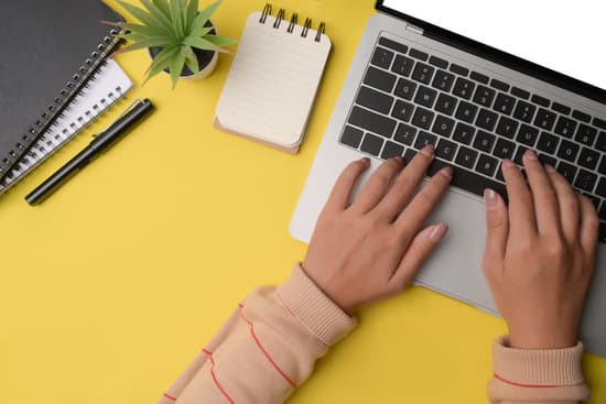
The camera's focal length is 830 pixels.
[request] Distance from the black pen located at (92, 150) to the knit sleeve cuff located at (537, 364)? Report lengths in cm. Reply in plain English.
[reply] About 43.5 centimeters apart.
[request] real length of the knit sleeve cuff located at (537, 364)? Report lengths in cm. Reply in plain English.
[reply] About 7.4 centimeters, I think.
[request] How far apart are the pen clip located at (122, 115) and the keyboard key located at (372, 121) in real space, point to point? Report lengths in cm. Reply in plain English.
[reply] roughly 23.0 centimeters
[request] So which is larger, the black pen located at (92, 150) or else the spiral notepad located at (273, 79)? Reply in plain English.
[reply] my pick is the black pen
[request] To grasp the black pen located at (92, 150), what opening width is needed? Report lengths in cm. Reply in plain English.
[reply] About 1.3 centimeters across.
